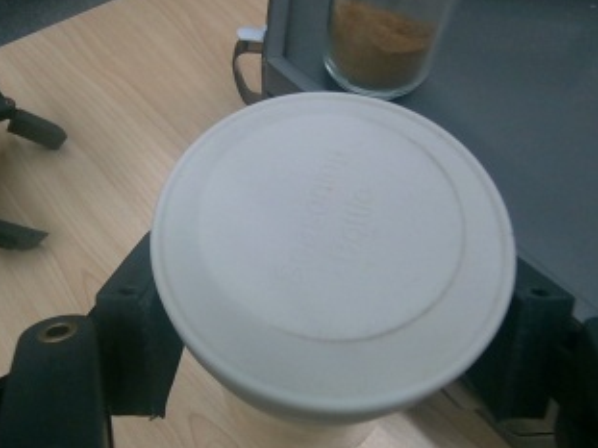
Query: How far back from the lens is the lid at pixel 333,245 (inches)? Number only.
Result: 2.9
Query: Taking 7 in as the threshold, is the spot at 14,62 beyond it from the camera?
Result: Yes.
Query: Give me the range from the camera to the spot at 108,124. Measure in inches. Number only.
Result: 14.1
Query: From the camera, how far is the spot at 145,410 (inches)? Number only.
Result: 2.9
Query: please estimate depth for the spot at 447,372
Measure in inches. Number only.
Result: 2.5
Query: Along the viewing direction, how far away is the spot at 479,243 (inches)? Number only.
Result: 3.0
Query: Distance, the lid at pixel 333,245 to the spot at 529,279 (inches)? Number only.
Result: 1.5
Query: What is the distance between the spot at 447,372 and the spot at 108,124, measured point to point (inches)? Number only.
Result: 14.4
